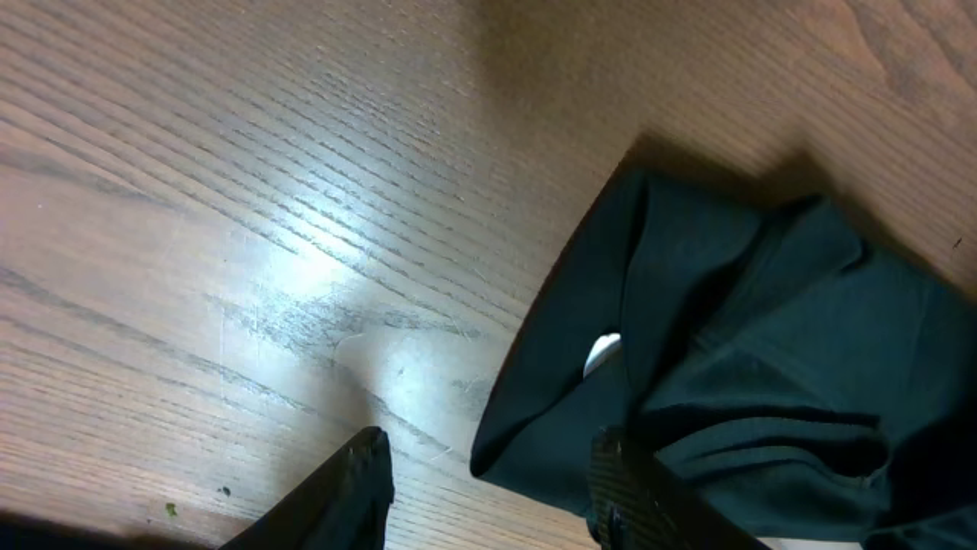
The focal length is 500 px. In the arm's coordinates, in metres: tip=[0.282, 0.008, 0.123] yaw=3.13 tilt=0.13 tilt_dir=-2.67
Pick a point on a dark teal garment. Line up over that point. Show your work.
Dark teal garment: pixel (788, 382)
Going straight down, the gripper lands at: (454, 234)
Offset right in the picture ≈ 0.158 m
Offset up in the picture ≈ -0.069 m
Picture right, in the arm's axes = (cos(yaw), sin(yaw)) = (cos(3.13), sin(3.13)) = (-1.000, 0.012)
Picture up, in the arm's axes = (-sin(yaw), cos(yaw)) = (-0.012, -1.000)
Move = offset right × picture right + offset up × picture up = 0.158 × (-1.000, 0.012) + (-0.069) × (-0.012, -1.000) = (-0.157, 0.071) m
Goal = tip + move = (0.282, 0.008) + (-0.157, 0.071) = (0.125, 0.079) m
Distance to move = √((-0.157)² + 0.071²) = 0.172 m
Lined up already (within 0.02 m)? 0.172 ≥ 0.02, so no
